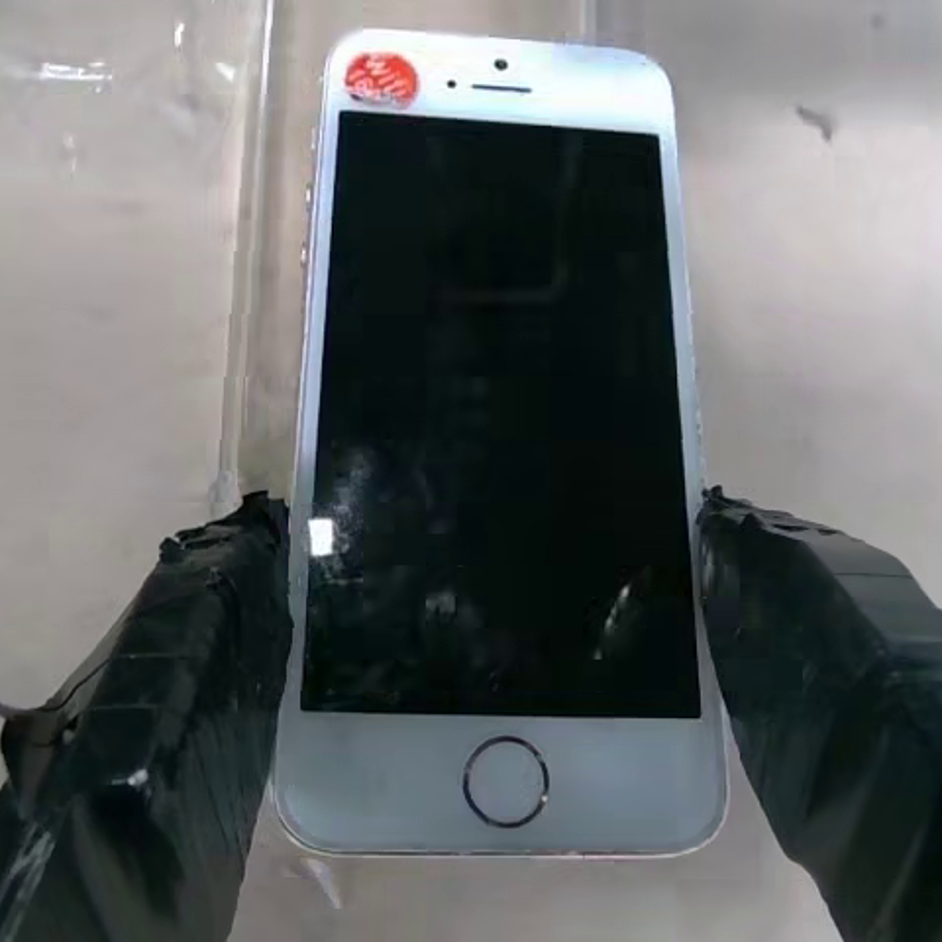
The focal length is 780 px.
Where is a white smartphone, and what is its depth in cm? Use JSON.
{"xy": [499, 422], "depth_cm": 10.4}
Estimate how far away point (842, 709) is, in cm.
6.4
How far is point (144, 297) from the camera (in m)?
0.12
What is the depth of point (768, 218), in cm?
13.8
